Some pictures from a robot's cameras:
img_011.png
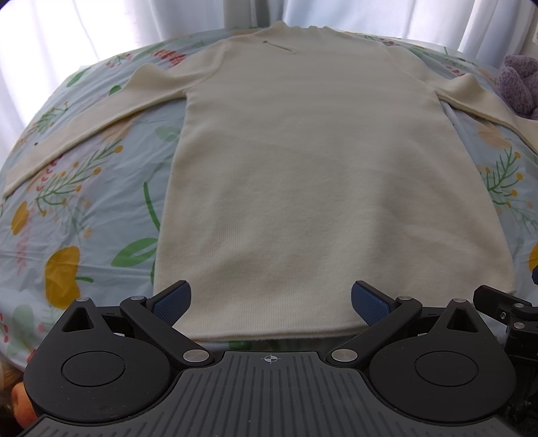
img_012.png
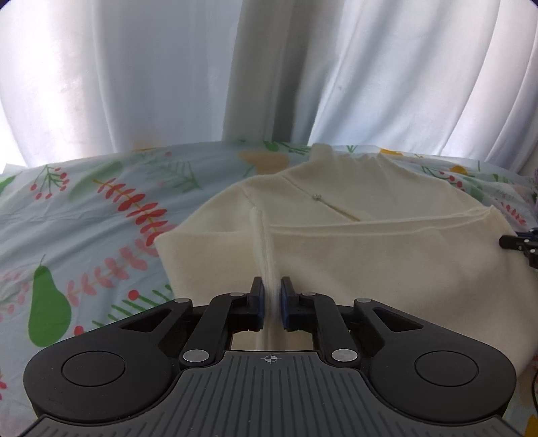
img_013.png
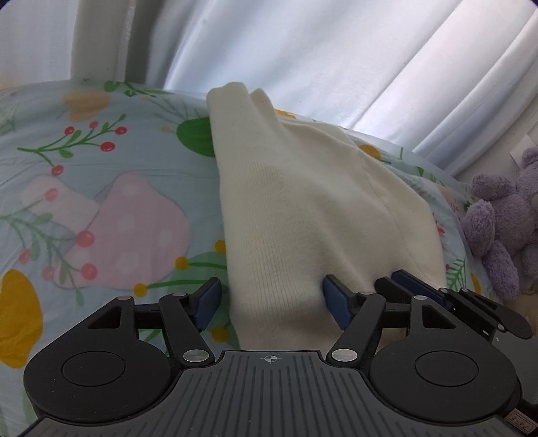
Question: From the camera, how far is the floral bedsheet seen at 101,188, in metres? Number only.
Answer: 0.166

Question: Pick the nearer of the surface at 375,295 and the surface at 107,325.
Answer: surface at 107,325

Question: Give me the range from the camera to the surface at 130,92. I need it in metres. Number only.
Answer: 0.237

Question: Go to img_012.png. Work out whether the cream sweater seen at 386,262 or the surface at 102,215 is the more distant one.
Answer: surface at 102,215

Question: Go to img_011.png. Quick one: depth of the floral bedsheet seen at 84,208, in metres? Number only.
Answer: 0.249

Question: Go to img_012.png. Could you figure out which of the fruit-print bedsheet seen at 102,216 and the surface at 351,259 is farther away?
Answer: fruit-print bedsheet seen at 102,216

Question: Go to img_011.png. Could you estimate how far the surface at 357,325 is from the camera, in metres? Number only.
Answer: 0.160

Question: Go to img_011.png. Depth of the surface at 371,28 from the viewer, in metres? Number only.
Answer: 0.476

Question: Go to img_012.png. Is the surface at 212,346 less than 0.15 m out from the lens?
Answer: yes

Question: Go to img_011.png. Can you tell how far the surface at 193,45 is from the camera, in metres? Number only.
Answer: 0.419

